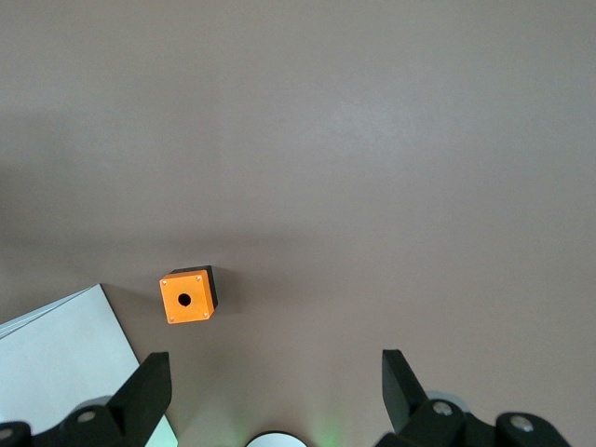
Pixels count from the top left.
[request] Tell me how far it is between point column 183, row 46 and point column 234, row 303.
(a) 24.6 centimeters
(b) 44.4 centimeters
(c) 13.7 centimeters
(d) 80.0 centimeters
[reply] b
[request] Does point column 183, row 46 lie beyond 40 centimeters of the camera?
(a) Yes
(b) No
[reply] a
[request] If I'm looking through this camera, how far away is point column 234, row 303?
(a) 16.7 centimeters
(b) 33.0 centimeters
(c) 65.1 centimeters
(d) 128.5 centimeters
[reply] c
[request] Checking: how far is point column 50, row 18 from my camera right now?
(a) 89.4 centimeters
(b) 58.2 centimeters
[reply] b
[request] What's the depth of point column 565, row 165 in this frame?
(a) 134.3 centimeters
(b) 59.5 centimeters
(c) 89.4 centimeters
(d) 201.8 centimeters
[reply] b
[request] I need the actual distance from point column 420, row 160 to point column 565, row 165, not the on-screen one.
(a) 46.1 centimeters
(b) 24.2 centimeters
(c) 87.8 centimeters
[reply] b
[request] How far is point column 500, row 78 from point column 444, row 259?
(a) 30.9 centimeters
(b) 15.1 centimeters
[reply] a
